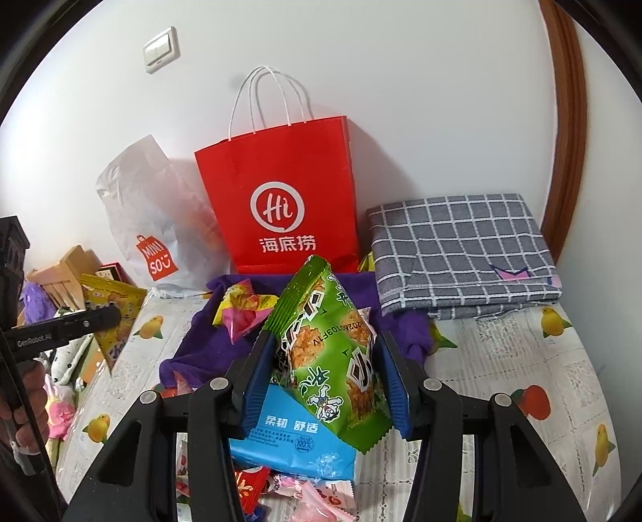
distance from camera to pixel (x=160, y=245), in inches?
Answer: 15.1 in
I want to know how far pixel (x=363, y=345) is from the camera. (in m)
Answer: 0.104 m
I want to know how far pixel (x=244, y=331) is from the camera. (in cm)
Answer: 33.6 cm
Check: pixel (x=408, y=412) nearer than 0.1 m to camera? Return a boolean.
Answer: true
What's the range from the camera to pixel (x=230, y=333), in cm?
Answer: 32.9 cm
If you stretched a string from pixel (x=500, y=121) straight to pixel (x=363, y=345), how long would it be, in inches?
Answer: 19.2 in
